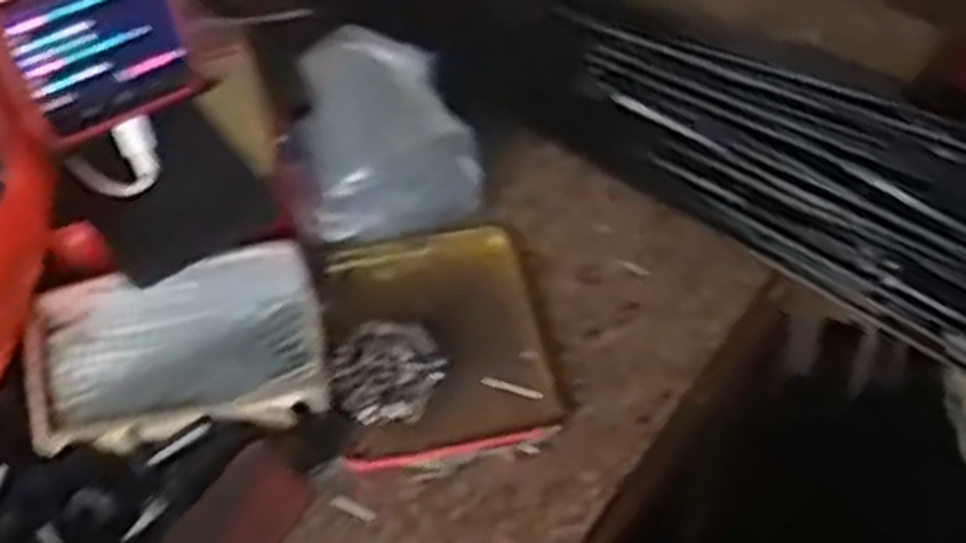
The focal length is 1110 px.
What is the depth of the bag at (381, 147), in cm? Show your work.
Opposite edges: (354, 25), (354, 242)
Real span ~ 11.1 cm
Span in pixels = 242 - 25 = 217 px
Distance from the camera = focal length * real span / span in pixels = 1110 * 11.1 / 217 = 56.8 cm
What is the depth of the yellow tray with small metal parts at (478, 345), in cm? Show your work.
Opposite edges: (344, 443), (569, 407)
Real span ~ 10.7 cm
Span in pixels = sqrt((569 - 344)**2 + (443 - 407)**2) = 228 px
Distance from the camera = focal length * real span / span in pixels = 1110 * 10.7 / 228 = 52.1 cm
